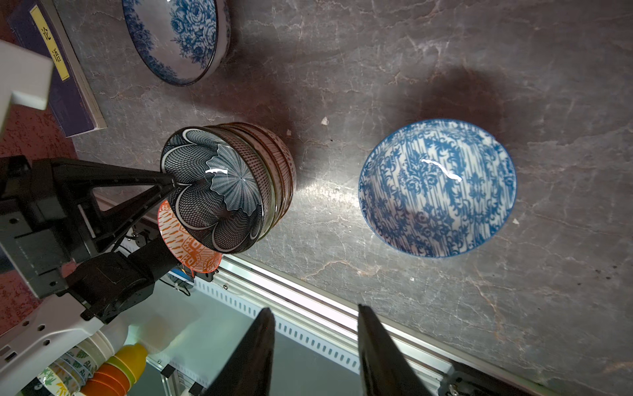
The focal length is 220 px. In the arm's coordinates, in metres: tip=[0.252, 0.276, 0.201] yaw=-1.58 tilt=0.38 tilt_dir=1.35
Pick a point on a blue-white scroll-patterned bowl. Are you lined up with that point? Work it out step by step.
Blue-white scroll-patterned bowl: pixel (438, 182)
Spot straight below the gripper: (366, 197)
Gap right in the picture ≈ 0.065 m
Gap up in the picture ≈ 0.009 m
Picture right, in the arm's axes = (cos(yaw), sin(yaw)) = (cos(-1.58), sin(-1.58)) = (-0.009, -1.000)
Picture up, in the arm's axes = (-sin(yaw), cos(yaw)) = (1.000, -0.009)
Move = gap right × picture right + gap up × picture up = 0.065 × (-0.009, -1.000) + 0.009 × (1.000, -0.009) = (0.008, -0.065) m
Goal = tip + move = (0.252, 0.276) + (0.008, -0.065) = (0.260, 0.211) m
Distance to move = √(0.008² + (-0.065)²) = 0.065 m
Lined up (within 0.02 m)? 0.065 ≥ 0.02, so no
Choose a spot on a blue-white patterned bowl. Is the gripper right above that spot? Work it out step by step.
Blue-white patterned bowl: pixel (179, 30)
Spot straight below the gripper: (366, 197)
Gap right in the picture ≈ -0.233 m
Gap up in the picture ≈ 0.150 m
Picture right, in the arm's axes = (cos(yaw), sin(yaw)) = (cos(-1.58), sin(-1.58)) = (-0.009, -1.000)
Picture up, in the arm's axes = (-sin(yaw), cos(yaw)) = (1.000, -0.009)
Move = gap right × picture right + gap up × picture up = -0.233 × (-0.009, -1.000) + 0.150 × (1.000, -0.009) = (0.152, 0.232) m
Goal = tip + move = (0.252, 0.276) + (0.152, 0.232) = (0.404, 0.508) m
Distance to move = √(0.152² + 0.232²) = 0.277 m
Lined up (within 0.02 m)? 0.277 ≥ 0.02, so no
